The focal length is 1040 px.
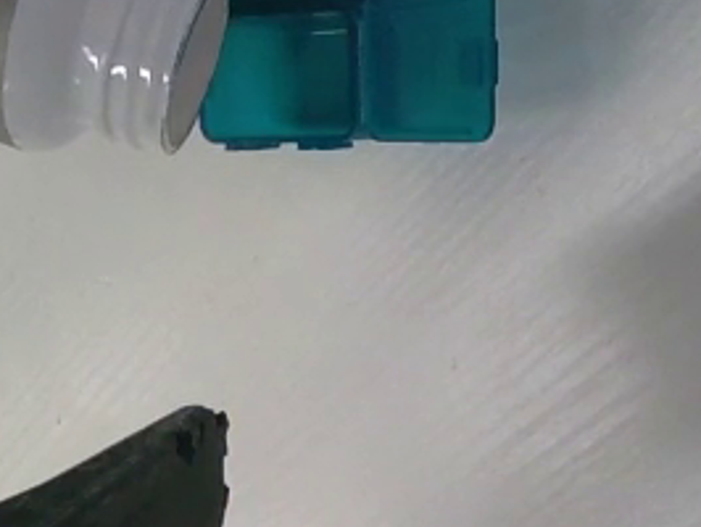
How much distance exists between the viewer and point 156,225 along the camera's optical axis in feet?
0.883

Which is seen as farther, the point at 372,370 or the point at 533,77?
the point at 372,370

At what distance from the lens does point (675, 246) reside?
19.9cm

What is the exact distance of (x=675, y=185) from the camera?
19.7 centimetres

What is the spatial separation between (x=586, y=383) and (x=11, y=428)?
0.174m

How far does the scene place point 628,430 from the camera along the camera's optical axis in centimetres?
20.8

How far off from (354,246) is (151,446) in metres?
0.112

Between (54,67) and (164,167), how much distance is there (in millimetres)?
82

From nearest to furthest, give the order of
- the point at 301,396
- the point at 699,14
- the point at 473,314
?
the point at 699,14, the point at 473,314, the point at 301,396

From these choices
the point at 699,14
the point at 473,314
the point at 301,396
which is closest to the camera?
the point at 699,14

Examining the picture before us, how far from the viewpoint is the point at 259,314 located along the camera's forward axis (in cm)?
25.6

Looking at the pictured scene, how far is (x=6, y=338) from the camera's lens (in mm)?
303

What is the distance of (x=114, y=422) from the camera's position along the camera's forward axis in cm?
28.6

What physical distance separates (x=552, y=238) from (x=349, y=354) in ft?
0.192

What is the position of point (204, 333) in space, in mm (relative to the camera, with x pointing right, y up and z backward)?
(-35, -18, -266)

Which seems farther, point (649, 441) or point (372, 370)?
point (372, 370)

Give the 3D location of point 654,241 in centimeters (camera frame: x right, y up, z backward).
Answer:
(6.1, 0.5, -20.1)

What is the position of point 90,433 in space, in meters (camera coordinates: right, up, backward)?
(-0.069, -0.046, -0.292)

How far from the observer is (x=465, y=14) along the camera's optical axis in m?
0.181

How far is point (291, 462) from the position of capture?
257 millimetres

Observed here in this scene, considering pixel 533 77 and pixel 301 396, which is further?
pixel 301 396

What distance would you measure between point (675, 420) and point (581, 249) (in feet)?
0.132

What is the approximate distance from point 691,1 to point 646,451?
91 mm
